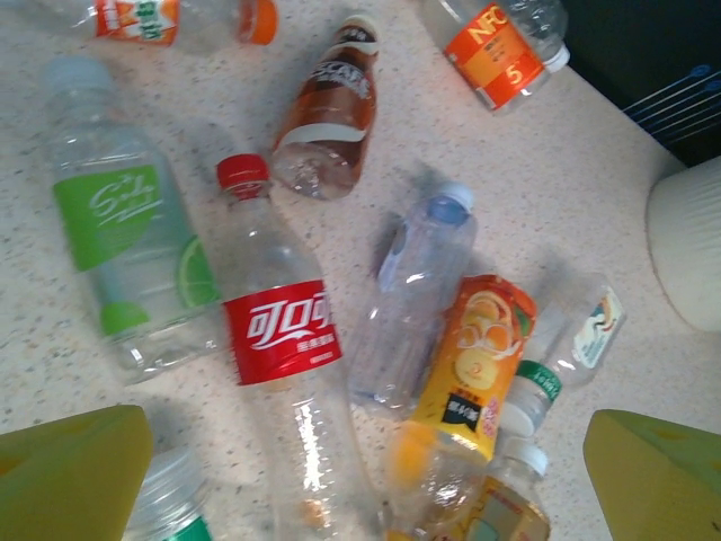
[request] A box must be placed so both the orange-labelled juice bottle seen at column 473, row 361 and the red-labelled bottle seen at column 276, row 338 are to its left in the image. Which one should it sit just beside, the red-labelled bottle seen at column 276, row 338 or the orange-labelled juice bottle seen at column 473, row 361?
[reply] the orange-labelled juice bottle
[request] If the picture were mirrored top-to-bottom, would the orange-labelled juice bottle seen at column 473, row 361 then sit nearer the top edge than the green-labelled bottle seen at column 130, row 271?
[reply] yes
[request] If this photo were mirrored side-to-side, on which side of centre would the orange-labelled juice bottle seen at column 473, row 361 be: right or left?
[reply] left
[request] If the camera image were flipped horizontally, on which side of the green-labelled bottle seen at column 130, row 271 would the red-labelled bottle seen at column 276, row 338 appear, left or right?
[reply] left
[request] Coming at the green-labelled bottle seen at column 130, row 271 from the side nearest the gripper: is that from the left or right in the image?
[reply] right
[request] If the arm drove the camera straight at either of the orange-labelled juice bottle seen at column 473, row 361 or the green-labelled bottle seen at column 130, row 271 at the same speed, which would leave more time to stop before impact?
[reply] the orange-labelled juice bottle
